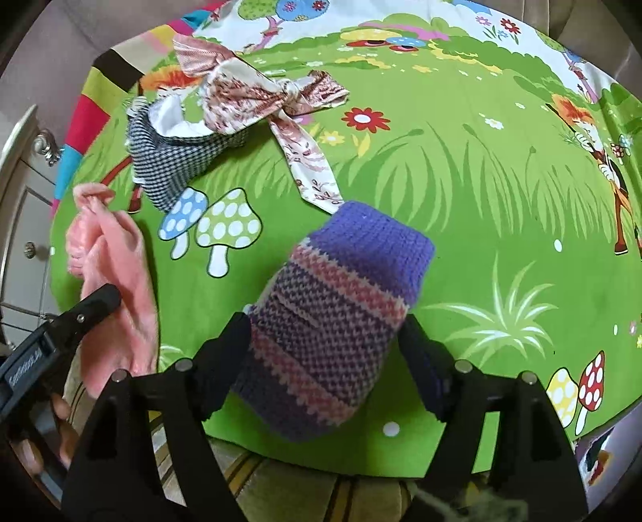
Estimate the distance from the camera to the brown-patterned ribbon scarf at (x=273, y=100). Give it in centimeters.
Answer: 15.5 cm
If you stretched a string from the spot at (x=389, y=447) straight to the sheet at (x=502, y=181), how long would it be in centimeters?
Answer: 19.9 cm
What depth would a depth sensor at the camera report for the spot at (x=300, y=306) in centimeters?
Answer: 12.1 cm
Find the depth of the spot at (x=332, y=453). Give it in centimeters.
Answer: 11.1 cm
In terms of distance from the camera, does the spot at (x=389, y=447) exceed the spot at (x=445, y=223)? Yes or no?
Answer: No
